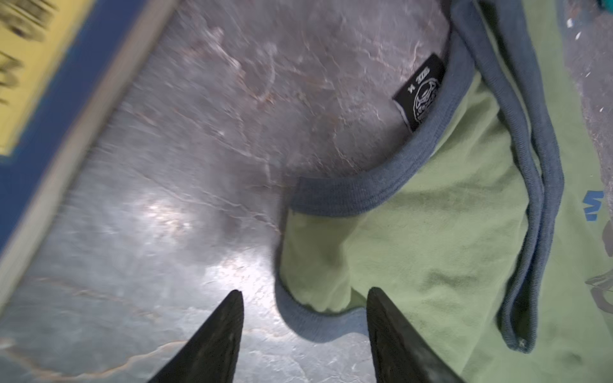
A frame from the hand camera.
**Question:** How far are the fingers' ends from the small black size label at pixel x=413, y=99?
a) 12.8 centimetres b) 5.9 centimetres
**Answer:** a) 12.8 centimetres

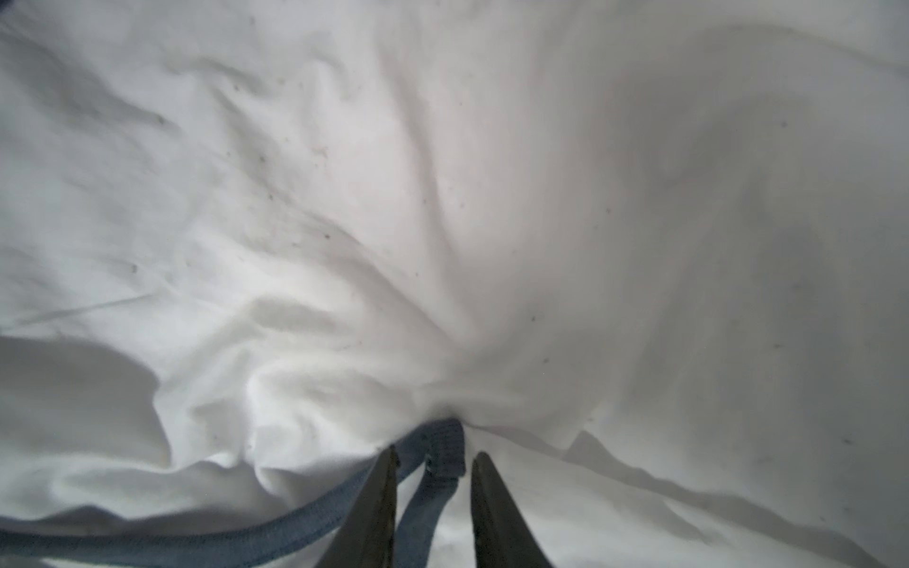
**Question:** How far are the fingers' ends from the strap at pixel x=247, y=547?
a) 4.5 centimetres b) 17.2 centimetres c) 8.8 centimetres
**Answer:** c) 8.8 centimetres

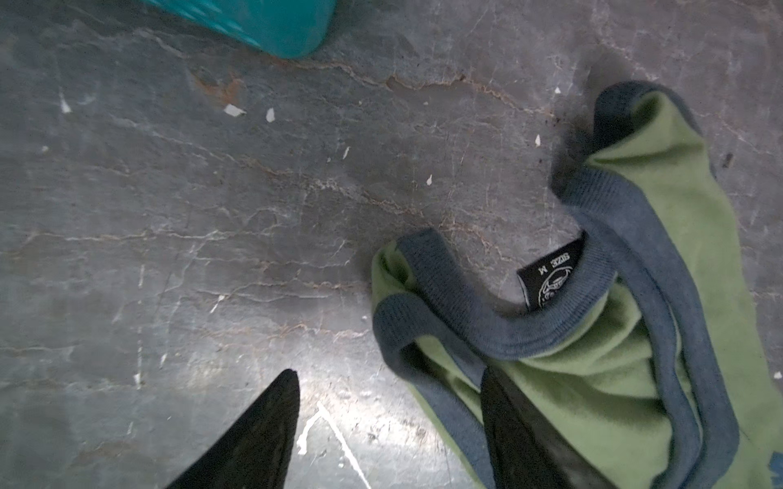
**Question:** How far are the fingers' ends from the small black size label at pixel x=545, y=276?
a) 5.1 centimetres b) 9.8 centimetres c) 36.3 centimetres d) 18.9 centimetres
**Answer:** b) 9.8 centimetres

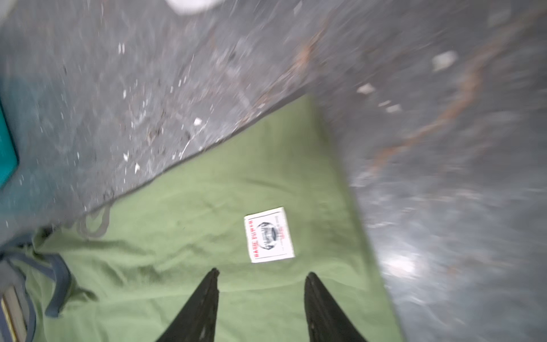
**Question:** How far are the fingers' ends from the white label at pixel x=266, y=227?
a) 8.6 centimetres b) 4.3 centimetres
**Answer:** a) 8.6 centimetres

